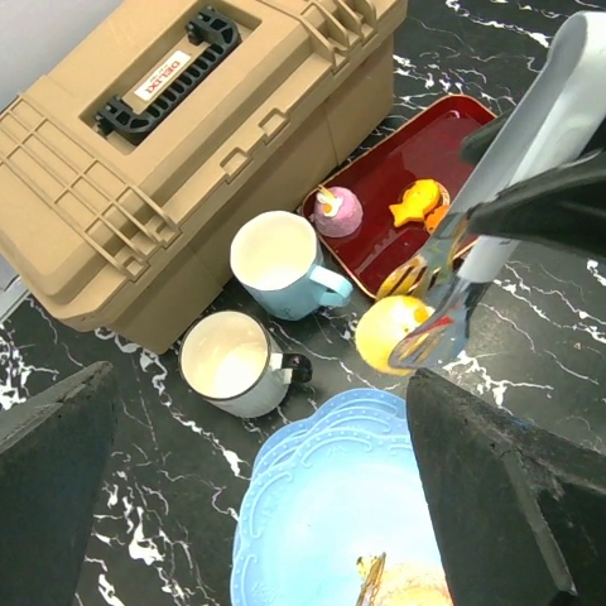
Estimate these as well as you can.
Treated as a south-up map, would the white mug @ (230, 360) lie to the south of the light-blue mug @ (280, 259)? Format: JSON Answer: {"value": "no"}
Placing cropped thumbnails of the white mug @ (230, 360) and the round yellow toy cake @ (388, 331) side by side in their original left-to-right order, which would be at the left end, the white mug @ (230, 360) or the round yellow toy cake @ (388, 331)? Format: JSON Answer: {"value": "the white mug"}
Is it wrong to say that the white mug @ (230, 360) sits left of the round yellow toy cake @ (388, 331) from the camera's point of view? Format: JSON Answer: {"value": "no"}
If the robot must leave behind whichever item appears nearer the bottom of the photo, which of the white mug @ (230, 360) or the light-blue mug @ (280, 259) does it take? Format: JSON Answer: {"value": "the light-blue mug"}
